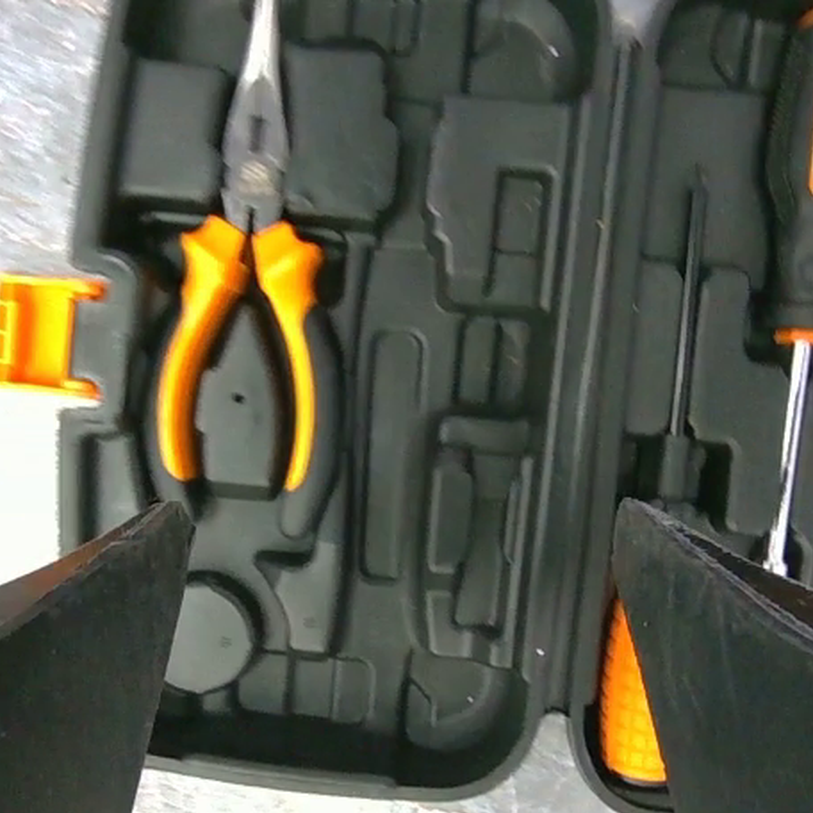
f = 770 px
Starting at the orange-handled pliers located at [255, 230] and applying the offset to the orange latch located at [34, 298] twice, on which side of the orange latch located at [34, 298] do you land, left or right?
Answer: left
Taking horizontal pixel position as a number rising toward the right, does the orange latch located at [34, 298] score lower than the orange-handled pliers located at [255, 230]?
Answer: yes
